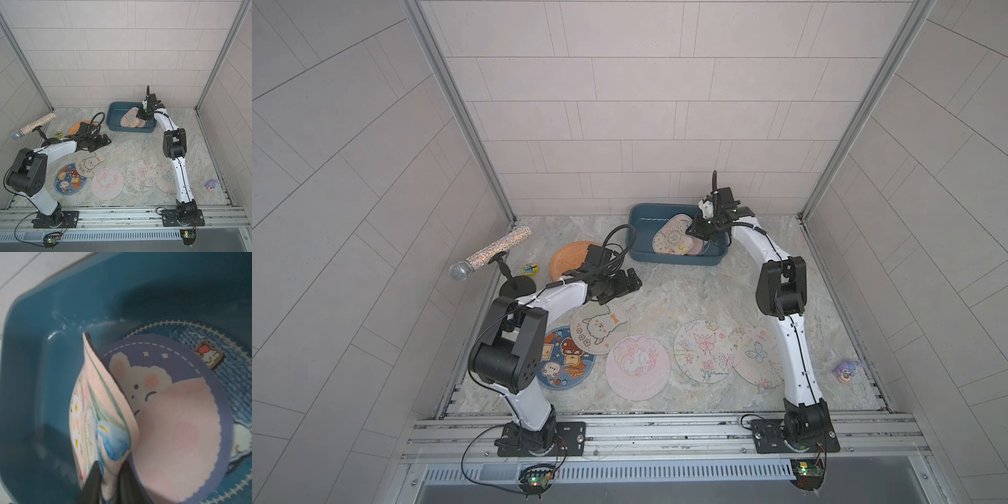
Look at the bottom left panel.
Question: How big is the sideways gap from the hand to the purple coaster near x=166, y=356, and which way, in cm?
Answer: right 5.6 centimeters

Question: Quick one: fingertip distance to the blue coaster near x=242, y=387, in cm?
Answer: about 11.7 centimeters

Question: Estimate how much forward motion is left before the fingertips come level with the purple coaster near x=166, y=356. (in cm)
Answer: about 8.0 centimeters

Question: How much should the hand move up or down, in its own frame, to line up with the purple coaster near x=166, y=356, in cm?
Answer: up 4.6 centimeters

